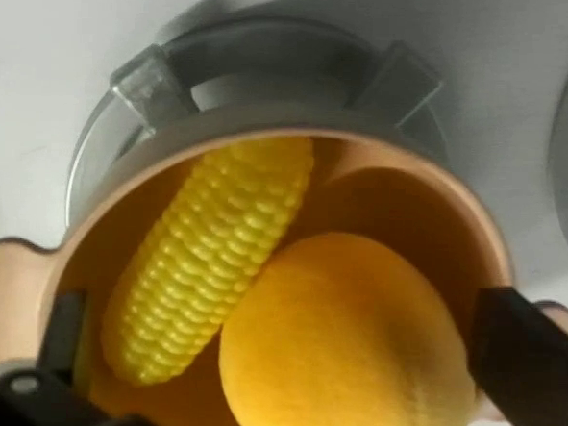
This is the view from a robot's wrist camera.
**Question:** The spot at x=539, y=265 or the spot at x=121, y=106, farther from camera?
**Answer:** The spot at x=539, y=265.

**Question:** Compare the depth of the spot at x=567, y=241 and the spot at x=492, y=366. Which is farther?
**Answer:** The spot at x=567, y=241.

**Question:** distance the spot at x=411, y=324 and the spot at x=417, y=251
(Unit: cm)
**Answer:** 2.6 cm.

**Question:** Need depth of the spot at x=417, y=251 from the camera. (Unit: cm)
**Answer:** 19.5 cm.

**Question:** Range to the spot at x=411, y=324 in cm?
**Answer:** 17.5 cm.

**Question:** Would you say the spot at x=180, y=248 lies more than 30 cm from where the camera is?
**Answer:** No.

